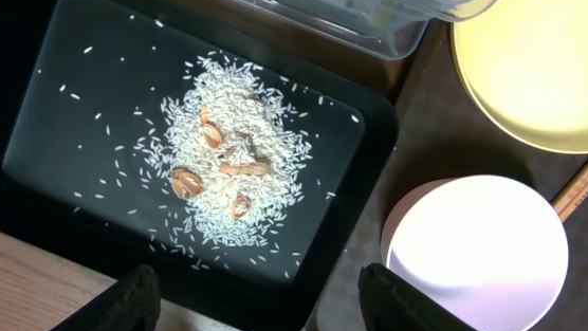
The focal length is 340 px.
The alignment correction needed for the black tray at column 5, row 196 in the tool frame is 20 cm to the left and 7 cm down.
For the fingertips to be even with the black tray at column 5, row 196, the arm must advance 16 cm.
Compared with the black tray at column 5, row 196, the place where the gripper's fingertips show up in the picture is lower.
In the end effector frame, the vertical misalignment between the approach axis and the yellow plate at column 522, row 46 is 4 cm up.
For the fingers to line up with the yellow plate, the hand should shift 20 cm to the right.
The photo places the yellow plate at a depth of 25 cm.
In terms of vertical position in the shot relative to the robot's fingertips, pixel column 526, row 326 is further down.
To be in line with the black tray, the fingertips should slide 20 cm to the left.
